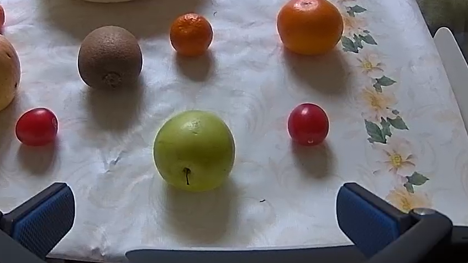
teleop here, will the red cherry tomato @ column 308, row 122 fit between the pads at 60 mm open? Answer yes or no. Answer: yes
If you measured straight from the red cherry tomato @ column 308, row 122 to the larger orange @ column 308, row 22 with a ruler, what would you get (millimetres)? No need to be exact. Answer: 91 mm
